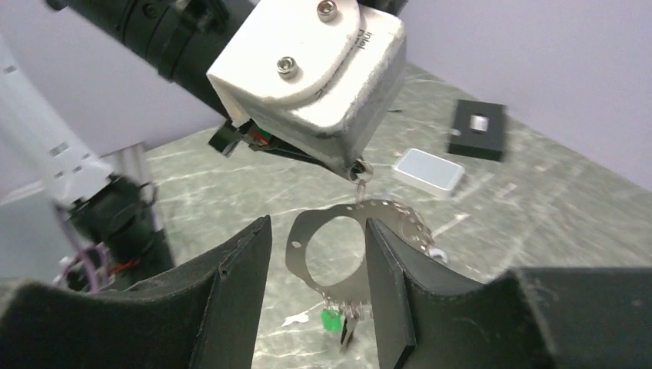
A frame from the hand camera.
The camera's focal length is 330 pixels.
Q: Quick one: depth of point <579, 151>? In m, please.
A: 0.614 meters
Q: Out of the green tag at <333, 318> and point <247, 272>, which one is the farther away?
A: the green tag at <333, 318>
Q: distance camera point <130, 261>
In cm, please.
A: 50.0 centimeters
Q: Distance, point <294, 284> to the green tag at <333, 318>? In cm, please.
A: 8.6 centimeters
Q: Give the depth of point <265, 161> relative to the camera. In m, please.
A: 0.665 meters
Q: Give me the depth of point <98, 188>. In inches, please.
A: 16.6 inches
